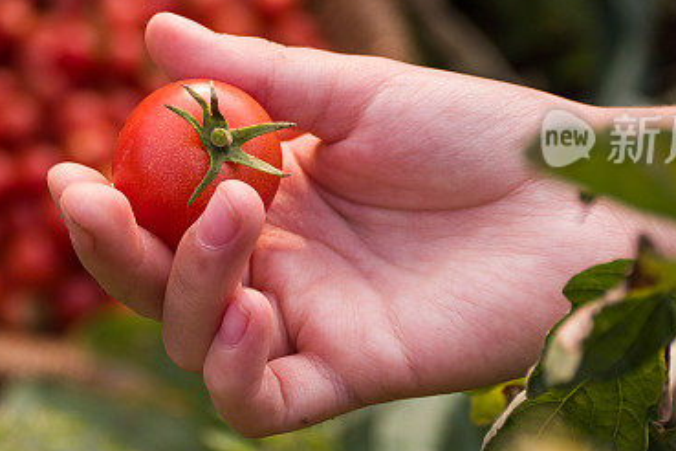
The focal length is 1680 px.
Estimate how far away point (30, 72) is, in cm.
74.6
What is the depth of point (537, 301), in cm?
41.2
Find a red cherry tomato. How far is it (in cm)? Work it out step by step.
Pixel: (191, 153)
Endpoints: (121, 191), (264, 110)
Size in pixels = sqrt((264 - 121)^2 + (191 - 110)^2) = 164 px
True size ≈ 4.0 cm
Depth = focal length * true size / size in pixels = 1680 * 4.0 / 164 = 41.0 cm
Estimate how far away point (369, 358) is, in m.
0.409
